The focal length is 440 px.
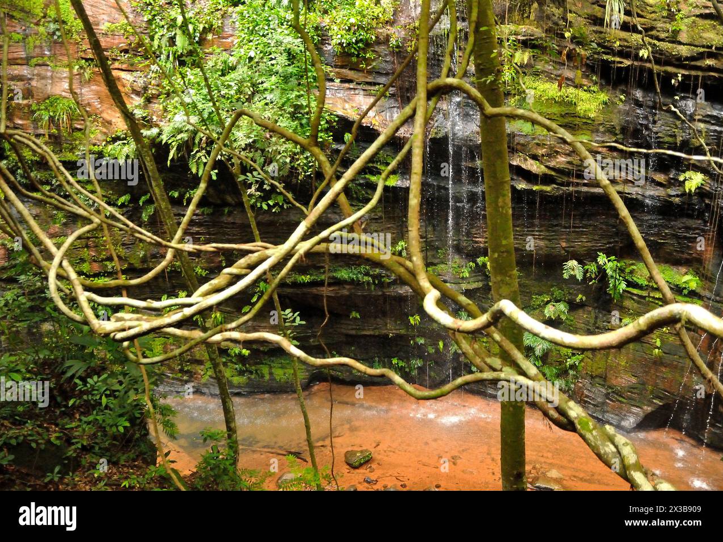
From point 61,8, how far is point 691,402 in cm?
1335

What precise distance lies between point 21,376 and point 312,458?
2.76m

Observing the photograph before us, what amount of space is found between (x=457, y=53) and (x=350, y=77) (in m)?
2.08

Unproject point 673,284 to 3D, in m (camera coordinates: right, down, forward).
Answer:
(5.46, 0.23, 7.78)

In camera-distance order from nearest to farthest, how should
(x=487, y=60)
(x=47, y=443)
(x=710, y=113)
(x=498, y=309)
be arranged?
(x=498, y=309) → (x=487, y=60) → (x=47, y=443) → (x=710, y=113)

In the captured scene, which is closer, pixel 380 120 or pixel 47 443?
pixel 47 443

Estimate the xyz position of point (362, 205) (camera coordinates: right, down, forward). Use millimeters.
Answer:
(9, -1273, 8649)

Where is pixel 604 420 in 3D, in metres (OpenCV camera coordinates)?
(4.32, 2.66, 7.92)

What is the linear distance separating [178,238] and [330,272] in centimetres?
594

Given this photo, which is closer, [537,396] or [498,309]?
[498,309]

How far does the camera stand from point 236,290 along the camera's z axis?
205 centimetres

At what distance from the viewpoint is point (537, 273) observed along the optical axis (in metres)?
8.82

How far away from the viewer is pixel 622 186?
26.4ft

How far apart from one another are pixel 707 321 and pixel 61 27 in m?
4.14

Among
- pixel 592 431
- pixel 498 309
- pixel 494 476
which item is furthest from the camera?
pixel 494 476

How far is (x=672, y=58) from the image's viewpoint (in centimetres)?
792

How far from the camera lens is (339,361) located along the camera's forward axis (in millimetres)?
2289

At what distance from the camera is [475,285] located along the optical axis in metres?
9.04

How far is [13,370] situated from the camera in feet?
12.6

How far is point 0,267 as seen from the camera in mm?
7281

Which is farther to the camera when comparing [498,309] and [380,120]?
[380,120]

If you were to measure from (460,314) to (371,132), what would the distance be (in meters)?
4.01

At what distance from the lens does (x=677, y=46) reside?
26.0 ft
